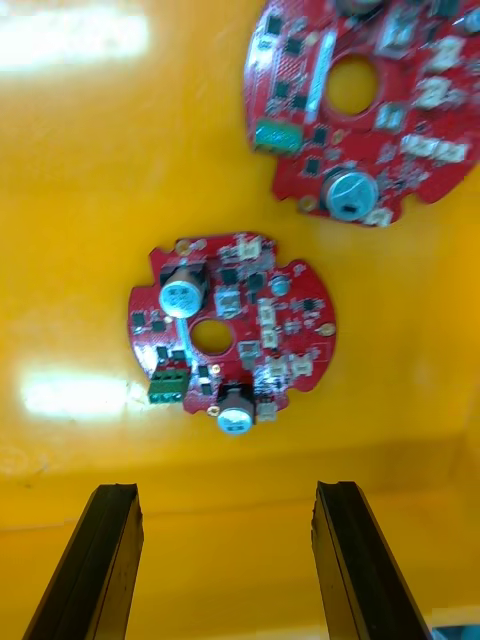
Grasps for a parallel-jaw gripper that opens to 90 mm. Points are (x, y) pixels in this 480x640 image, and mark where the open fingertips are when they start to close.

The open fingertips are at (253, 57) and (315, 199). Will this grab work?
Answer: No

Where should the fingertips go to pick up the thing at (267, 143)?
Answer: [[270, 184], [284, 89]]

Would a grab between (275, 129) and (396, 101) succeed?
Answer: No

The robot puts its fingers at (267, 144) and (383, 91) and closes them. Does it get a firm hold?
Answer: No

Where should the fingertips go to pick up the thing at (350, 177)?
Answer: [[313, 238], [377, 142]]

